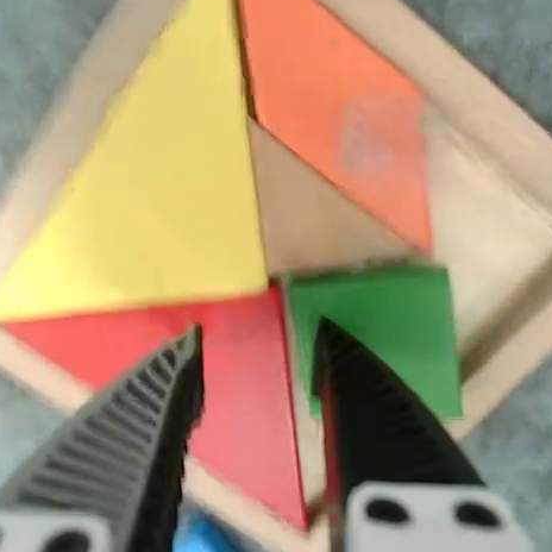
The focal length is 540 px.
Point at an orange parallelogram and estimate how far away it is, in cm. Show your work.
Location: (339, 112)
Opposite edges: (299, 156), (382, 58)
Size in pixels = sqrt((382 - 299)**2 + (156 - 58)**2) = 128 px
Physical size ~ 2.4 cm
Distance from the camera = focal length * physical size / size in pixels = 540 * 2.4 / 128 = 10.1 cm
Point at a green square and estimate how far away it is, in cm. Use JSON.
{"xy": [381, 327], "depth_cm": 12.1}
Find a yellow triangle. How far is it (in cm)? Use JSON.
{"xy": [161, 207], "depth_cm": 11.9}
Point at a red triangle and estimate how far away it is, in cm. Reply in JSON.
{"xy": [244, 391], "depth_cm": 13.5}
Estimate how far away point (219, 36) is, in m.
0.10
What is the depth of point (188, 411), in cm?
11.0
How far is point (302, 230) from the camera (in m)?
0.12
